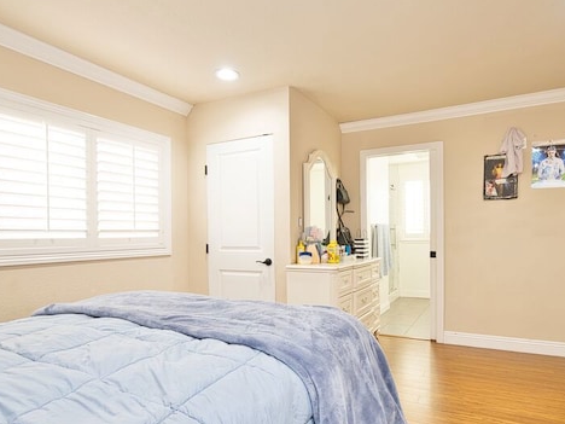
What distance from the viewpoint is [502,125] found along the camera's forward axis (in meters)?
3.61

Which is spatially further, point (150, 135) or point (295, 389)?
point (150, 135)

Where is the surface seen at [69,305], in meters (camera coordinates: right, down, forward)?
(-1.04, 0.46, 1.81)

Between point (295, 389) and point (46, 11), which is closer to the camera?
point (295, 389)

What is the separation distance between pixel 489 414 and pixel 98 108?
3656 mm

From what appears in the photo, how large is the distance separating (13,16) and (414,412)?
3.54m

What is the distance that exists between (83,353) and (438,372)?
9.18ft

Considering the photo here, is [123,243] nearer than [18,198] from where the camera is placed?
No

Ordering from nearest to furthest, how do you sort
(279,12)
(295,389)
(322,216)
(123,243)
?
(295,389)
(279,12)
(123,243)
(322,216)

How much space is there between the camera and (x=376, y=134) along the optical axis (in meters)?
4.29

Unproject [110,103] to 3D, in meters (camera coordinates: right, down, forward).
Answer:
(-1.42, -0.89, 3.17)

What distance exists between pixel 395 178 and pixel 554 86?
3.30 meters

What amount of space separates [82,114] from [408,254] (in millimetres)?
5486

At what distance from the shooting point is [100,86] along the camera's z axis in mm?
3101

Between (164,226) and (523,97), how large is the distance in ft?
12.2

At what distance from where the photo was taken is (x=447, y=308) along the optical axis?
3.76 m

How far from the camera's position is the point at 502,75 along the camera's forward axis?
9.99 ft

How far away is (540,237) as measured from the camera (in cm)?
339

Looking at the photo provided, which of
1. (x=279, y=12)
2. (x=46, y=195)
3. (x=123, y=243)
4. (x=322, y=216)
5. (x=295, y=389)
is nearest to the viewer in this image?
(x=295, y=389)

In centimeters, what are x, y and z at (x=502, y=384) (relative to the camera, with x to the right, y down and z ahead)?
(172, 135, 263)

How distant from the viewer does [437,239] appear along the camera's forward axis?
385 centimetres

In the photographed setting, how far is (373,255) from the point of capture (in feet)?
15.5

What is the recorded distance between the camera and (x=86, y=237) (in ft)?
9.54
